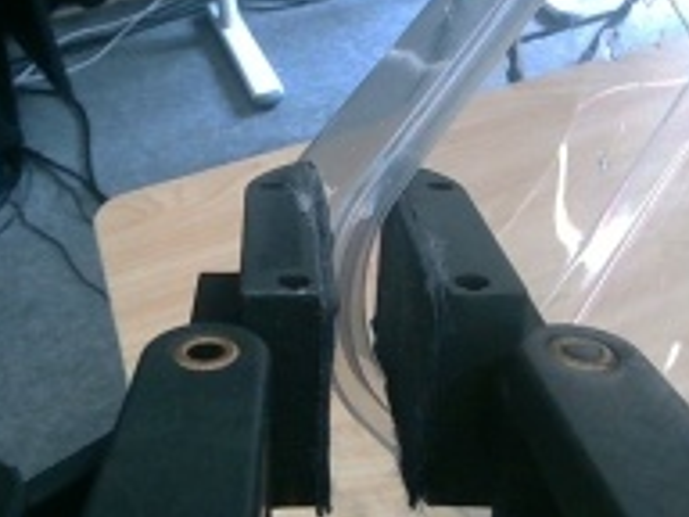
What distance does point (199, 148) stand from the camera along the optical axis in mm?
1565

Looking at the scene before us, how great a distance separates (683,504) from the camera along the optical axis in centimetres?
5.7

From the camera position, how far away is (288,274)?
0.272 ft

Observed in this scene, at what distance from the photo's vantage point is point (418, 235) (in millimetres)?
90

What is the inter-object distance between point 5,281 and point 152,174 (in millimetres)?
365

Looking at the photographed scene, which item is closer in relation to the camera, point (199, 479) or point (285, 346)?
point (199, 479)

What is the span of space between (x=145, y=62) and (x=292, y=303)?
188.7 centimetres

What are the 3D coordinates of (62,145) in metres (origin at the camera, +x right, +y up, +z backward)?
(-0.606, 0.242, -1.610)

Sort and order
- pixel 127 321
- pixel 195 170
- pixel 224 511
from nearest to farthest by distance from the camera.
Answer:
1. pixel 224 511
2. pixel 127 321
3. pixel 195 170

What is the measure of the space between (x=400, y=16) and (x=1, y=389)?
50.61 inches

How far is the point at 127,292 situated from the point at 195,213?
0.248 ft

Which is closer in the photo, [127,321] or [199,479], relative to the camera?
[199,479]

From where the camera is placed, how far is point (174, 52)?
1866mm

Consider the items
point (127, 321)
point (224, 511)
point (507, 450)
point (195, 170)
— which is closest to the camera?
point (224, 511)

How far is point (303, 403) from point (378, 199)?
2.9 cm

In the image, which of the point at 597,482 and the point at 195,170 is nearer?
the point at 597,482

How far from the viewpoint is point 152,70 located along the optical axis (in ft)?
5.931

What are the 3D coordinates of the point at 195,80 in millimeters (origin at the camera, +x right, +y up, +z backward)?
(-347, 412, -1759)

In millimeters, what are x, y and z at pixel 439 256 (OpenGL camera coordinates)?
(10, 0, -85)

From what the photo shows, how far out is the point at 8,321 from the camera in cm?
123.1

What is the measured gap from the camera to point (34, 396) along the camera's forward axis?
1.122m

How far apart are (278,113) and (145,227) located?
3.890 feet

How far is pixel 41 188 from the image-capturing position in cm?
149.4
